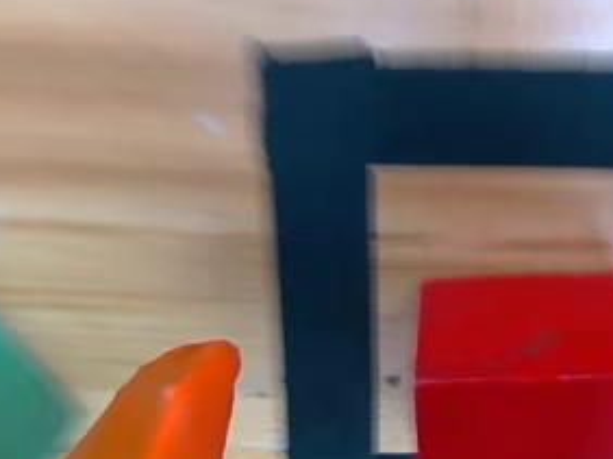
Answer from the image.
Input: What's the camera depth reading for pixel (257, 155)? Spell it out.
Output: Sixteen centimetres.
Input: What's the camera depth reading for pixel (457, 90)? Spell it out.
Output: Fifteen centimetres.
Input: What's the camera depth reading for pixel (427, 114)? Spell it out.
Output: Sixteen centimetres.
